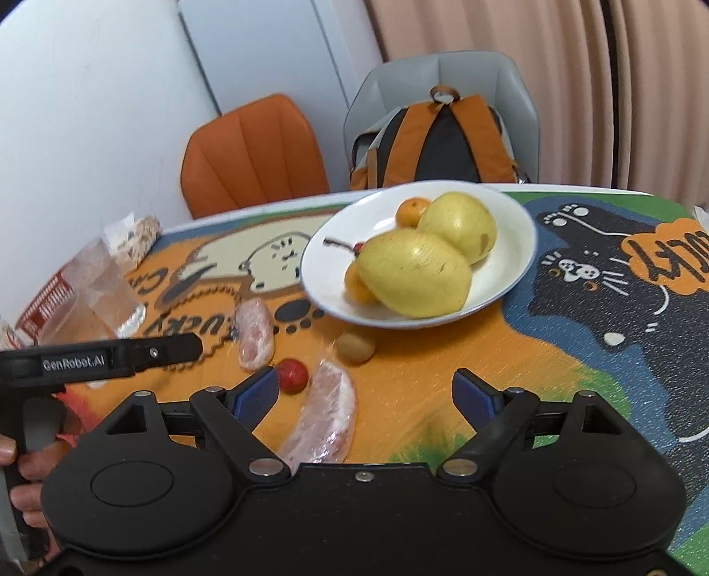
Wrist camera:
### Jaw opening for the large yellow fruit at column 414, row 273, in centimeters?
I'd put it at 8.0 cm.

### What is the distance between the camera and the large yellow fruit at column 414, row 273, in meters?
Estimated at 0.208 m.

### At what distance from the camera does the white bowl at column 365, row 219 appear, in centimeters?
35.3 cm or so.

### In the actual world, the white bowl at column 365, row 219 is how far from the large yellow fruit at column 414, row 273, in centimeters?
I'd say 16.3 cm.

